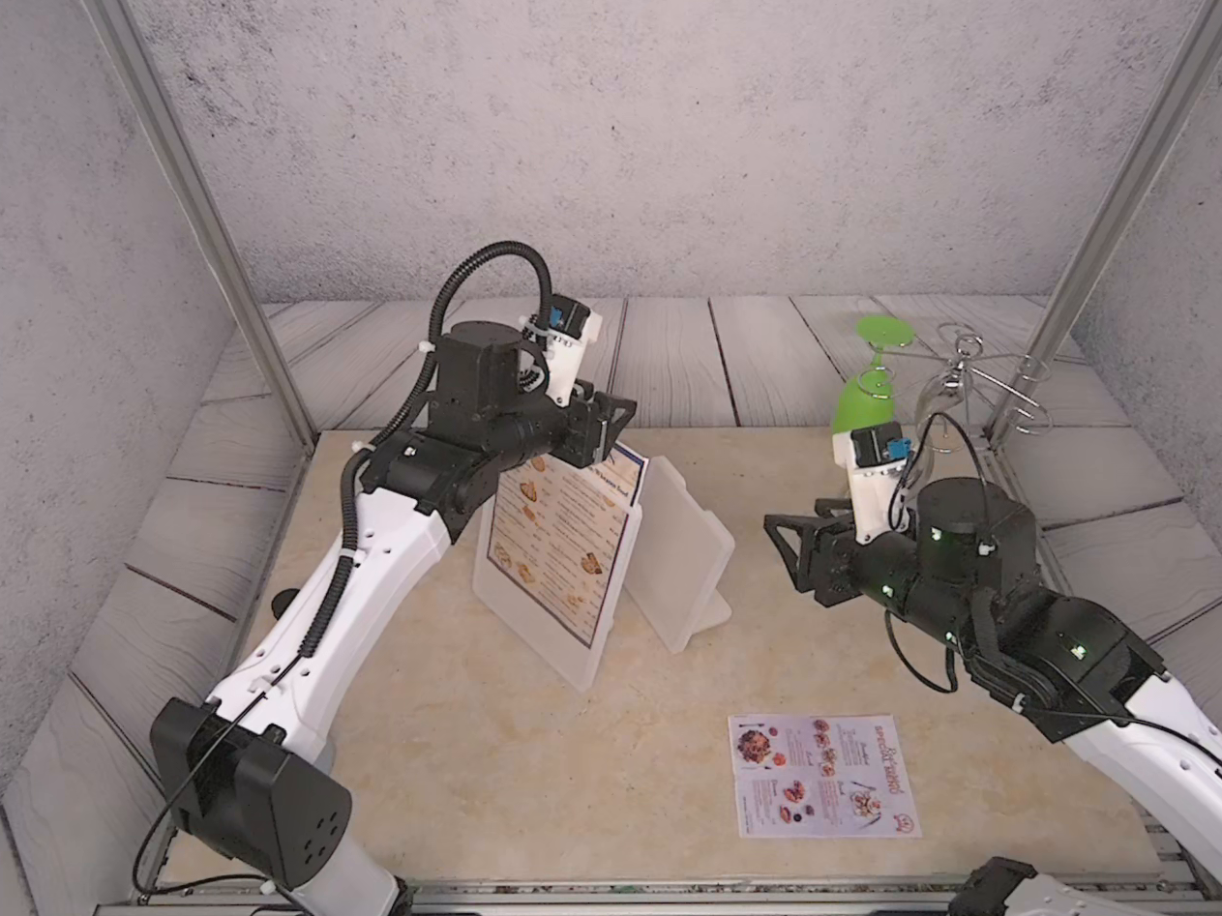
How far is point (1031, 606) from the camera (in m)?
0.503
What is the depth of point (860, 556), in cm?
58.0
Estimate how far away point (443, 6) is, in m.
0.801
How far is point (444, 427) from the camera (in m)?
0.575
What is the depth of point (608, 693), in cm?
94.0
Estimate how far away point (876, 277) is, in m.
1.058
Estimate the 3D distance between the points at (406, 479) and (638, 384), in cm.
71.1
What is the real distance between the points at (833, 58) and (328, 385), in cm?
86.6
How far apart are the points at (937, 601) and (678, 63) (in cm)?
67.6
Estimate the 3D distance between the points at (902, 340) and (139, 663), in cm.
100.3
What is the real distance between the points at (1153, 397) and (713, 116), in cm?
65.7
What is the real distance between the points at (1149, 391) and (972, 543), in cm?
65.8
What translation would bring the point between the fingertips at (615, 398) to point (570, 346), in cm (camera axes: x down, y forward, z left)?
-3.5, -9.7, 4.1
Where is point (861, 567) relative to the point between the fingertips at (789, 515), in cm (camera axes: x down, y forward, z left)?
3.7, -10.0, -3.2
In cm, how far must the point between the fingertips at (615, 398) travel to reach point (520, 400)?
13.8
